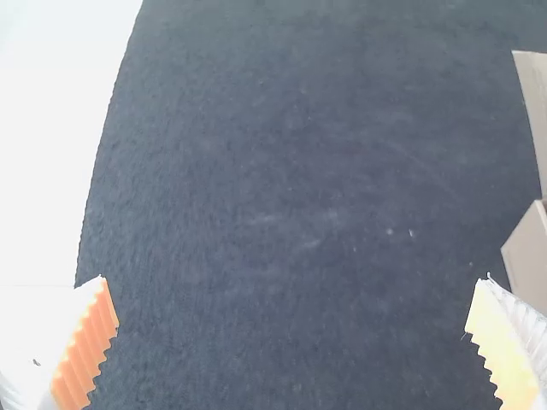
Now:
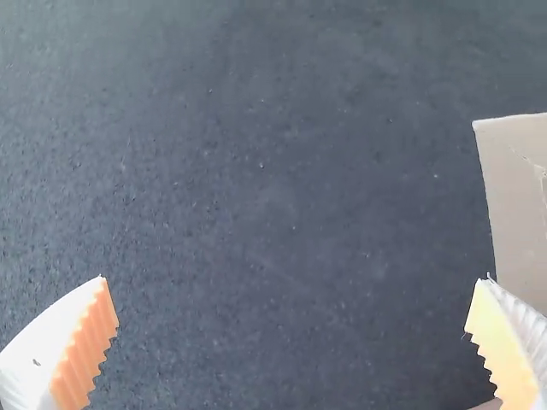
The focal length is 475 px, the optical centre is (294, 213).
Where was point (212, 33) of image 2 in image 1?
[353, 28]
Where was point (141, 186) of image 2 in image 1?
[316, 103]
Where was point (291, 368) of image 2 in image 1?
[415, 205]
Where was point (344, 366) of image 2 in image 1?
[446, 207]
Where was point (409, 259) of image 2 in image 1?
[480, 157]
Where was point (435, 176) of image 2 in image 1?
[493, 119]
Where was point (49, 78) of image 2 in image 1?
[233, 36]
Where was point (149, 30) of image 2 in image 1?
[309, 19]
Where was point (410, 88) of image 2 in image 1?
[477, 73]
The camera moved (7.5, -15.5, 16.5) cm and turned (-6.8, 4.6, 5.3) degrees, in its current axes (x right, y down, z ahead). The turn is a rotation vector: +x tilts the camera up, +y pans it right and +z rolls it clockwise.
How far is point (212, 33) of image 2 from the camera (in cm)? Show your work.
Same point in image 1: (353, 28)
Lens distortion: too large to triangulate
Depth by eye ≈ 36.3 cm
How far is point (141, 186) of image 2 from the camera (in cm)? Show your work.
Same point in image 1: (316, 103)
Lens distortion: too large to triangulate
Depth by eye ≈ 30.5 cm
